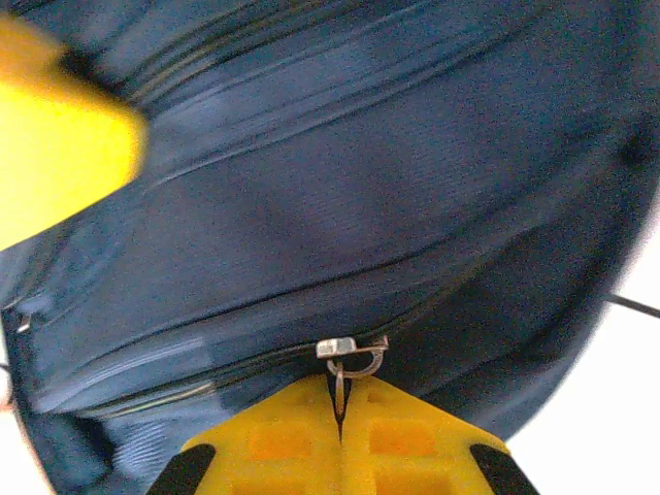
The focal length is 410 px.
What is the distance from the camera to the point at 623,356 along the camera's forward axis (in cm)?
18.4

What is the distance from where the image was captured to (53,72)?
0.080m

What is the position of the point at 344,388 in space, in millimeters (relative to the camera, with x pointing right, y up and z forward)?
(3, -28, 83)

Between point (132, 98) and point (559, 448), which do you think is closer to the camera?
point (132, 98)

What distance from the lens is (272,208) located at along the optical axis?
93mm

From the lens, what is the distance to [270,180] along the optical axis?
9.3 centimetres

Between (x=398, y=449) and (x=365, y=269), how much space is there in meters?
0.036

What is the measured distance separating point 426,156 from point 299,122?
2.9 cm

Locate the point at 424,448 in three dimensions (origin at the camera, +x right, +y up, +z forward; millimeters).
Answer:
(16, -33, 69)

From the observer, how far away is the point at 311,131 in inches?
3.56

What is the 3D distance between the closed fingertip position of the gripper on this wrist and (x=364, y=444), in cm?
2.9

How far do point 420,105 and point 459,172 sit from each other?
1.7 cm

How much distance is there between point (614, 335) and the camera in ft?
0.610

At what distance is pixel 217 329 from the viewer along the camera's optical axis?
9.5 centimetres

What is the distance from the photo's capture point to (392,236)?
3.50 inches

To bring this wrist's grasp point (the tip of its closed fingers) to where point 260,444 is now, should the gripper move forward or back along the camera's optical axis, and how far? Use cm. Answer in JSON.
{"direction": "back", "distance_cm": 2.4}

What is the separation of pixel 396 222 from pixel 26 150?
71 mm

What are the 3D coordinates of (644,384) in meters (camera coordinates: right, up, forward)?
(0.141, -0.059, 0.181)

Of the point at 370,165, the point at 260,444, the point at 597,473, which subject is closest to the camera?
the point at 260,444

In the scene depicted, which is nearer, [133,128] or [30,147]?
[30,147]

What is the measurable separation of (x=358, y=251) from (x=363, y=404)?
1.25 inches

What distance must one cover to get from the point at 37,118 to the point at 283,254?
0.170ft

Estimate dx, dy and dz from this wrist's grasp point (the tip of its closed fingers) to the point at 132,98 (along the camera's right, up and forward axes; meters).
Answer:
(-0.049, 0.071, 0.004)

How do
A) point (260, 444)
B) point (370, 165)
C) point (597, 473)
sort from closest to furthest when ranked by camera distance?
point (260, 444) < point (370, 165) < point (597, 473)

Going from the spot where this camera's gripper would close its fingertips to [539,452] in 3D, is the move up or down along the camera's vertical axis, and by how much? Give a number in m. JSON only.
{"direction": "down", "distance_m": 0.060}

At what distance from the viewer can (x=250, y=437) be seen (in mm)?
68

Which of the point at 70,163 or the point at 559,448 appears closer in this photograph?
the point at 70,163
